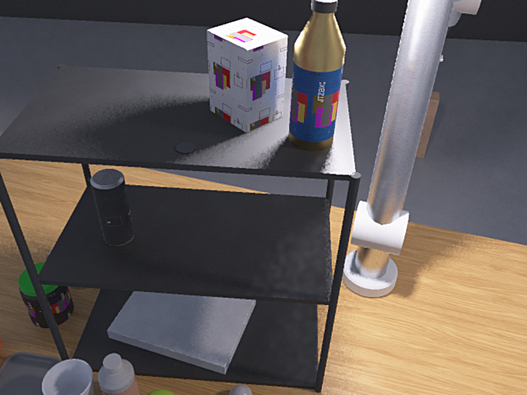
The range from the camera to the point at [394, 202] is 1029 mm.
Given the box at [184, 327] and the bottle at [117, 377], the farther one from the lens is the box.
The point at [116, 271] appears at a camera distance of 851 mm.
The point at [157, 257] sits 876 mm from the camera.
